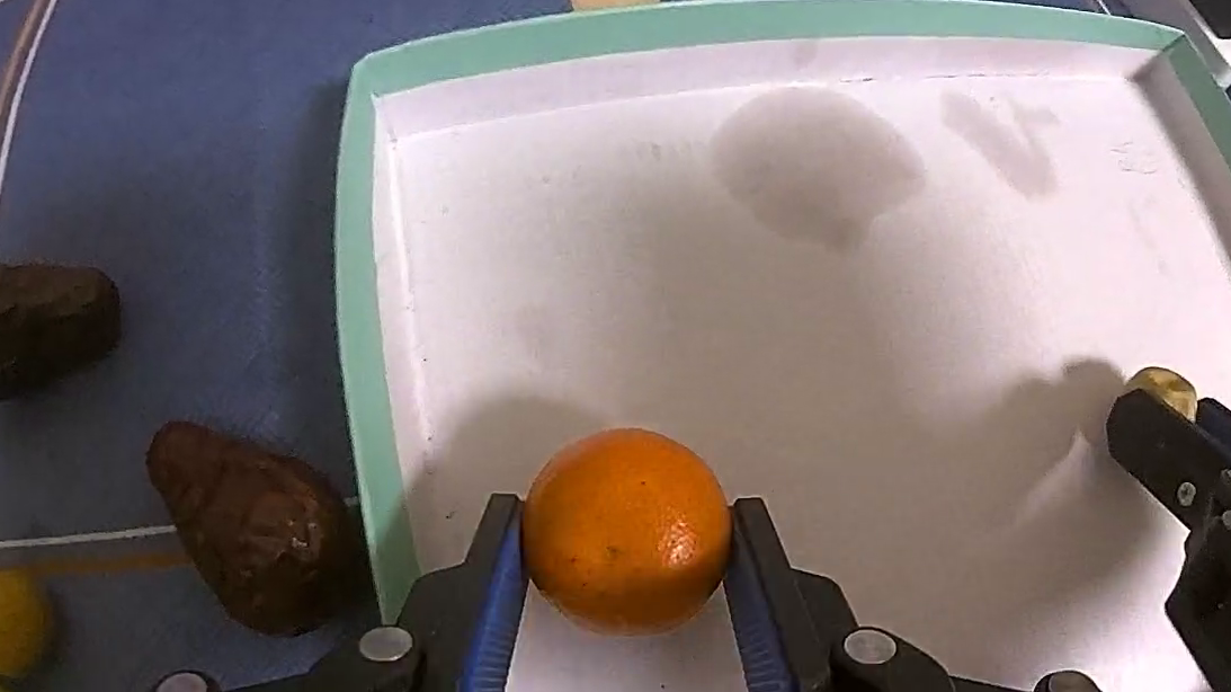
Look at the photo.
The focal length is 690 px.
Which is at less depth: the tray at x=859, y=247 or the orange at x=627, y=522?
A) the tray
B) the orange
B)
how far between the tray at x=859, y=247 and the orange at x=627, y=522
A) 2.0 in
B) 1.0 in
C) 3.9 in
C)
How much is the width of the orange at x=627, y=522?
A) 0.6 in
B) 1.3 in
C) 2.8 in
B)
